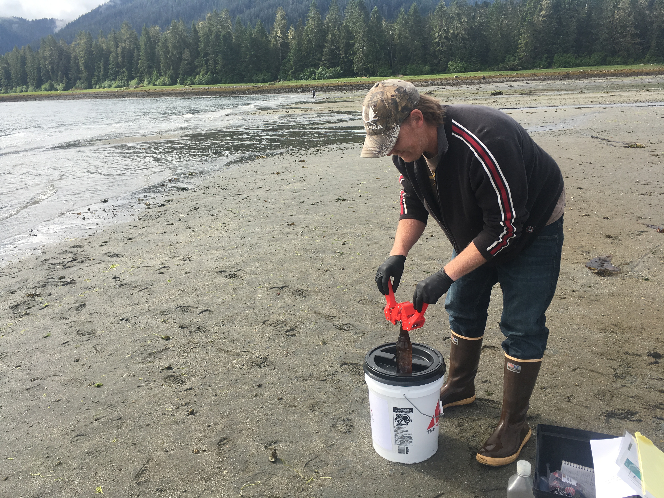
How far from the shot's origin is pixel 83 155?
17.5m

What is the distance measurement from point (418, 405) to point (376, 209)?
5082mm

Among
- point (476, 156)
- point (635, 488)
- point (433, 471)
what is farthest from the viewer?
point (433, 471)

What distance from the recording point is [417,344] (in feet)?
9.00

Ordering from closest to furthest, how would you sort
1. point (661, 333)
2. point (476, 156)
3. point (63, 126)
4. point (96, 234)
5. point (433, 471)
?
point (476, 156) → point (433, 471) → point (661, 333) → point (96, 234) → point (63, 126)

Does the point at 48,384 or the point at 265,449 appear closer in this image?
the point at 265,449

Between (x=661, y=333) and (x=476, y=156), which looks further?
(x=661, y=333)

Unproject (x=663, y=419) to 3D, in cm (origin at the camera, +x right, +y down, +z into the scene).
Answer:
(190, 97, 277)

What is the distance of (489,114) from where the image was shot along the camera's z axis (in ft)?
7.06

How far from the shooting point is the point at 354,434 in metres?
2.82

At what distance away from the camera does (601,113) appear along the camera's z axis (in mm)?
16859

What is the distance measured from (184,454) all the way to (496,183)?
2200 mm

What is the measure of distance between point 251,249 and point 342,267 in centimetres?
131

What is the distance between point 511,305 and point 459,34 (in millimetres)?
85125

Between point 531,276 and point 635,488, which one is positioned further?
point 531,276

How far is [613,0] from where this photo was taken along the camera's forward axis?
74.1 m

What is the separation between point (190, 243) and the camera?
638 cm

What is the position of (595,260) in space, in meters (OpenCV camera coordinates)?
(2.75, 0.12, 5.04)

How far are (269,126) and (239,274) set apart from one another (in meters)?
19.4

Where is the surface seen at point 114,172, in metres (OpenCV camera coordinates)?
(-6.04, -2.12, 13.38)

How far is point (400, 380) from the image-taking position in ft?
7.72

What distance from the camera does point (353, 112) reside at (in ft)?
94.0

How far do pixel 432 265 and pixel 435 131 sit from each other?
3144 millimetres
